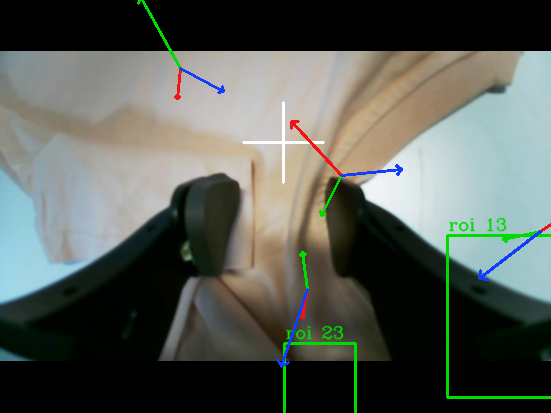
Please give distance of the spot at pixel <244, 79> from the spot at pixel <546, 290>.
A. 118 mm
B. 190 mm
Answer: B. 190 mm
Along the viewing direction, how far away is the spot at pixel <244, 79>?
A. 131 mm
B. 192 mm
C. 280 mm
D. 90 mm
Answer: A. 131 mm
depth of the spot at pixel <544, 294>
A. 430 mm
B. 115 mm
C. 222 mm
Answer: B. 115 mm
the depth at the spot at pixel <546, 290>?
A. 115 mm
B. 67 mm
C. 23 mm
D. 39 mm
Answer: A. 115 mm
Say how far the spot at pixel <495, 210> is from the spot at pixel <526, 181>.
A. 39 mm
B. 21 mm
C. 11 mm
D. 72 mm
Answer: B. 21 mm
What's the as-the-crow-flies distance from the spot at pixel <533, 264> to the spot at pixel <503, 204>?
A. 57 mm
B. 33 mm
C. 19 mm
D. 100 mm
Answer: B. 33 mm
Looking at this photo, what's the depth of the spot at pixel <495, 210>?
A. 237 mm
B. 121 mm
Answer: B. 121 mm
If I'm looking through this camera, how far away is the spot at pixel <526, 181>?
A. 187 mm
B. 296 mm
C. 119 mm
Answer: C. 119 mm
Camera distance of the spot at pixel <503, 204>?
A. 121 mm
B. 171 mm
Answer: A. 121 mm
